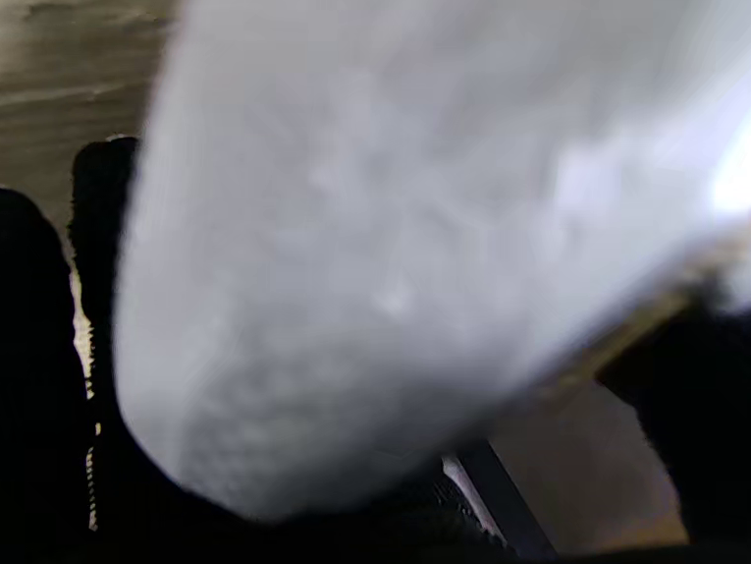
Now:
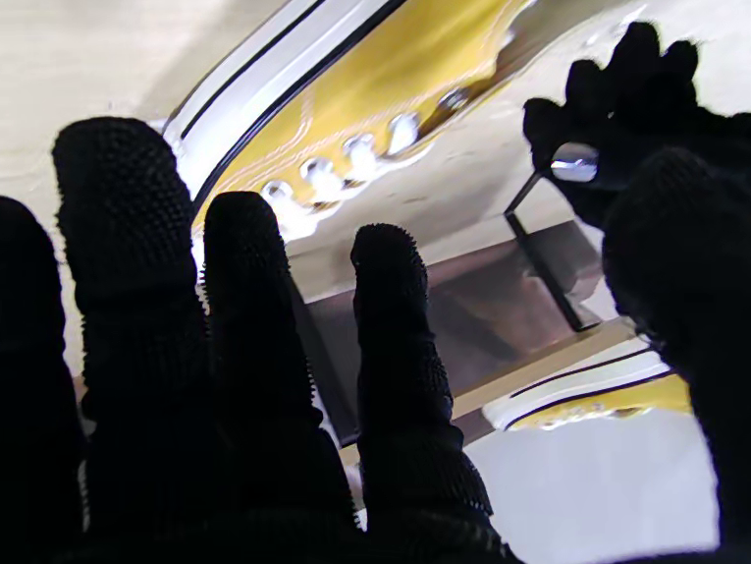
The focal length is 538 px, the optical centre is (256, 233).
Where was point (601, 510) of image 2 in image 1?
out of view
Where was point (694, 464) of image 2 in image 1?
out of view
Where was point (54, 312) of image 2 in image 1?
on the gripper
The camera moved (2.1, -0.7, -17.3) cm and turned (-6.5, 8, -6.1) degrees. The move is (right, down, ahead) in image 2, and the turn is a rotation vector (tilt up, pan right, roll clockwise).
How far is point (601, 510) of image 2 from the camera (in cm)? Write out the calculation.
In image 1: out of view, so can't triangulate
Depth ≈ 60.4 cm
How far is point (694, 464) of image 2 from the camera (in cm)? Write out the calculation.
In image 1: out of view, so can't triangulate
Depth ≈ 67.8 cm
